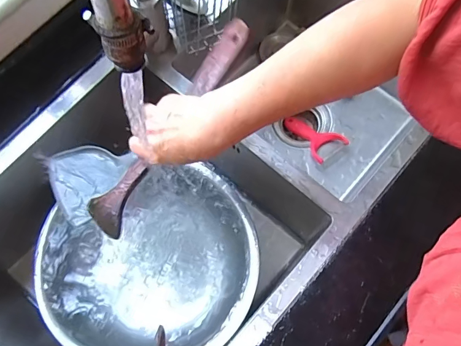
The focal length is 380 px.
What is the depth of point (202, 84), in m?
0.43
